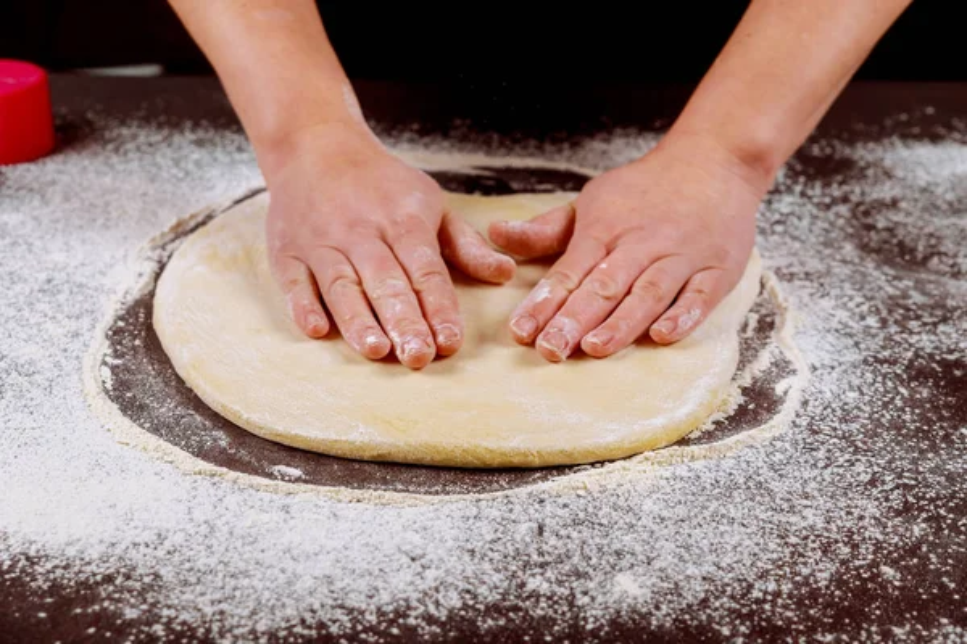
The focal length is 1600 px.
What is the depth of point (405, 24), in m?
1.257
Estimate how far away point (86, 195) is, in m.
1.166
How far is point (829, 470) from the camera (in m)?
0.902
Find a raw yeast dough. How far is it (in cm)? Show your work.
Position in the image: (439, 396)
Edges: (158, 334), (719, 401)
Size in the image = sqrt((719 - 158)**2 + (401 - 334)**2) = 565 px
Actual size ~ 33.0 cm
Distance from the camera = focal length * actual size / size in the image = 1600 * 33.0 / 565 = 93.5 cm
